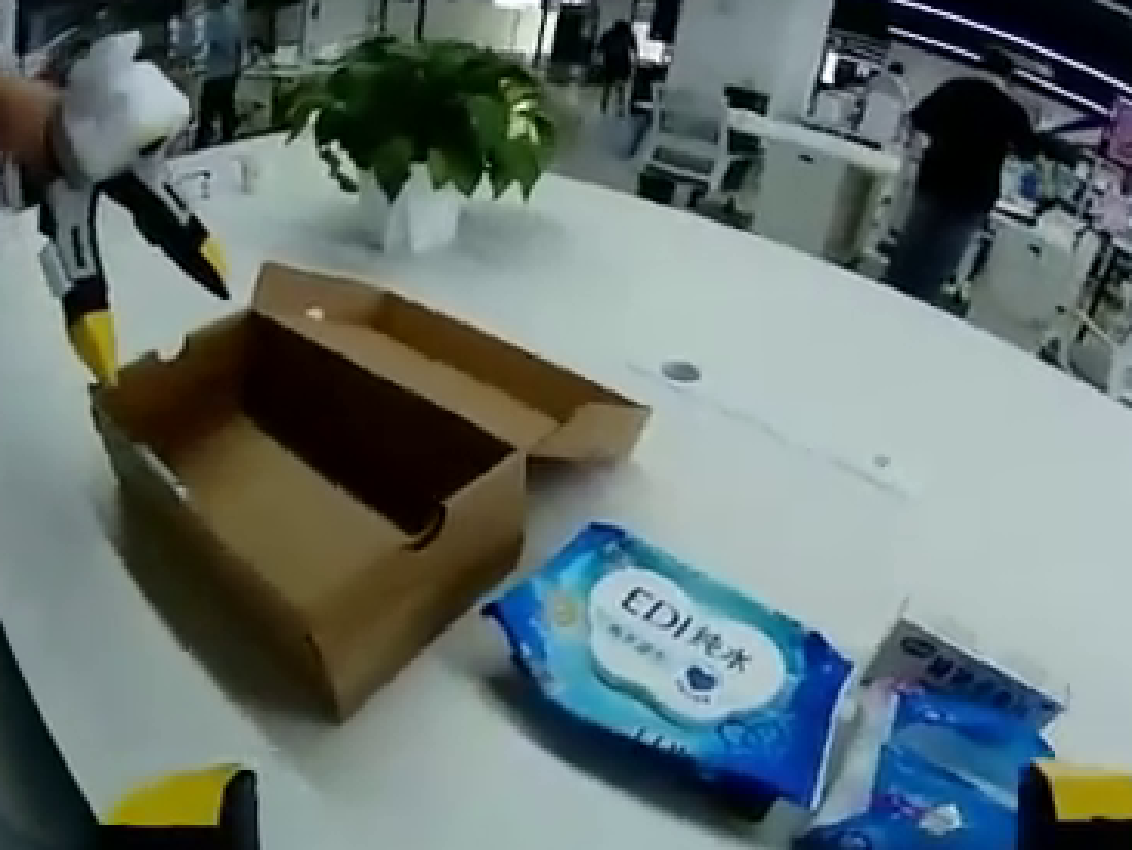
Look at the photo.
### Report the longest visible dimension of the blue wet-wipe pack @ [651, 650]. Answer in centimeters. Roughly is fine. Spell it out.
seventeen centimetres

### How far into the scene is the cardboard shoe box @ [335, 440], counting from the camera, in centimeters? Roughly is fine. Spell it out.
forty-three centimetres

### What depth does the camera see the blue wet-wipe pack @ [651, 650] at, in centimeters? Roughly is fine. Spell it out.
thirty-two centimetres

